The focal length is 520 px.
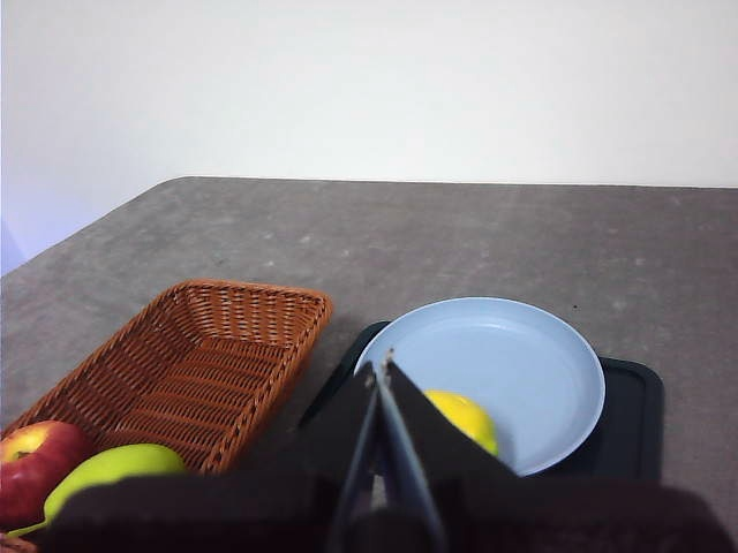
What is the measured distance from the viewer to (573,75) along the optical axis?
652mm

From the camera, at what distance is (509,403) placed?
16.24 inches

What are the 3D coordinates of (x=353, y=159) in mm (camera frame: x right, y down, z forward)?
(-40, -187, 842)

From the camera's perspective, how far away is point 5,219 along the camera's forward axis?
1.313 metres

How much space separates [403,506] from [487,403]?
33.8cm

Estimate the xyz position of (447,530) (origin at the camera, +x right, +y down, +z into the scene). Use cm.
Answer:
(0.9, 3.2, 6.5)

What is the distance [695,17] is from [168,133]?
0.827 m

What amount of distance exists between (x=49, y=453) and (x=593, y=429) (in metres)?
0.391

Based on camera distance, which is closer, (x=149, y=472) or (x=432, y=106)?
(x=149, y=472)

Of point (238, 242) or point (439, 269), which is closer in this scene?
point (439, 269)

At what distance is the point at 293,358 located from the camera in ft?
1.356

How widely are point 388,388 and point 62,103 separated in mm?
1150

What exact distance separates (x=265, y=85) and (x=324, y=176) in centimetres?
16.9

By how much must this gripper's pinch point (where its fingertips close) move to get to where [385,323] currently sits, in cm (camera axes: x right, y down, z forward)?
(0.7, 1.9, 40.0)

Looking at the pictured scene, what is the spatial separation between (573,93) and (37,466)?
0.675 meters

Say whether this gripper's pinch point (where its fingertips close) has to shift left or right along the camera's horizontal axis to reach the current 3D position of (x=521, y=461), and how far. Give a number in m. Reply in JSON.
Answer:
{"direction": "right", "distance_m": 0.099}

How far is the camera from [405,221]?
0.714 m

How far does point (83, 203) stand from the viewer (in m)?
1.158

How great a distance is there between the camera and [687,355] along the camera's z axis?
43.7 centimetres

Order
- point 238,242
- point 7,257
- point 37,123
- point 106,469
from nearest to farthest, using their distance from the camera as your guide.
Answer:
point 106,469
point 238,242
point 37,123
point 7,257

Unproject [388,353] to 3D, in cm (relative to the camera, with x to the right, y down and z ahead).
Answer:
(0.9, 6.8, 45.3)

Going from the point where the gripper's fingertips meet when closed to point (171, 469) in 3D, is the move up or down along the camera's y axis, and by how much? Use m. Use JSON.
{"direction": "down", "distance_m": 0.097}

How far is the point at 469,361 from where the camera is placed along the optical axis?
454 mm

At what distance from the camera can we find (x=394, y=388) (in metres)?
0.111

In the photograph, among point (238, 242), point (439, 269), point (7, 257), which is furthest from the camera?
point (7, 257)

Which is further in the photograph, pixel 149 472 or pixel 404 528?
pixel 149 472

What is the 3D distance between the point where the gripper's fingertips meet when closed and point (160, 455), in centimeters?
27.9
